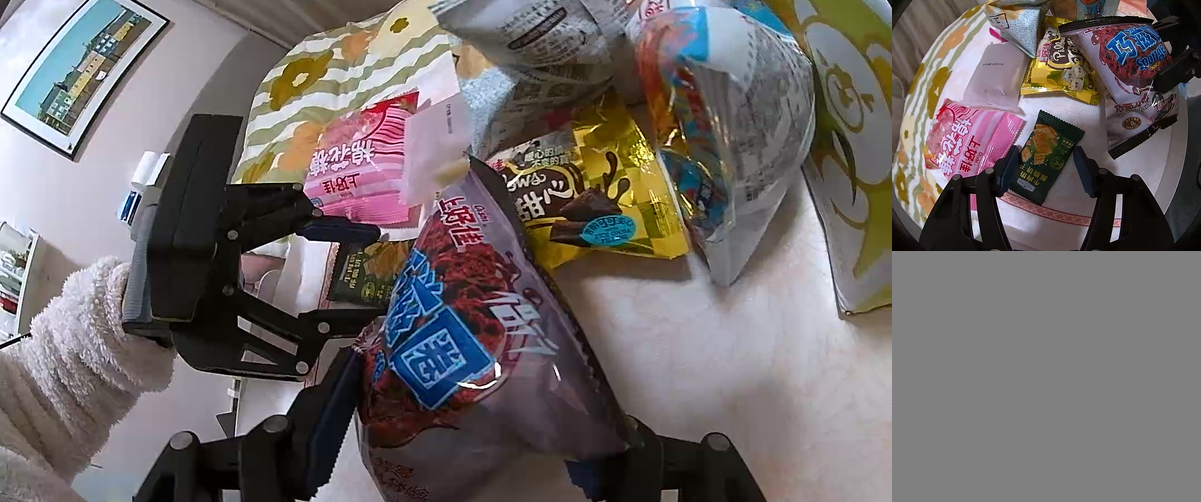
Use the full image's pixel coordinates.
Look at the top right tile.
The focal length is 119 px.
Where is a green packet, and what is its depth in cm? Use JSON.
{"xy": [1046, 164], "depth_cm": 11.7}
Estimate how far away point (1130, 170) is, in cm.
11.3
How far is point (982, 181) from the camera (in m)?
0.056
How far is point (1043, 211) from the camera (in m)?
0.115
